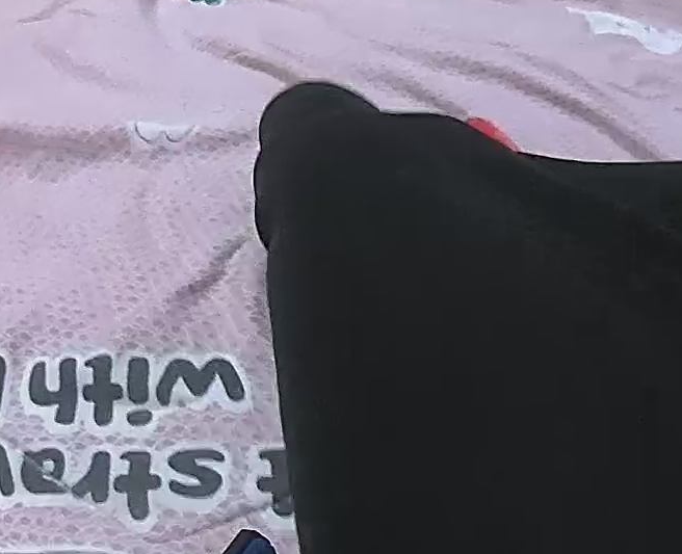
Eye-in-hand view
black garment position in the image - (576, 458)
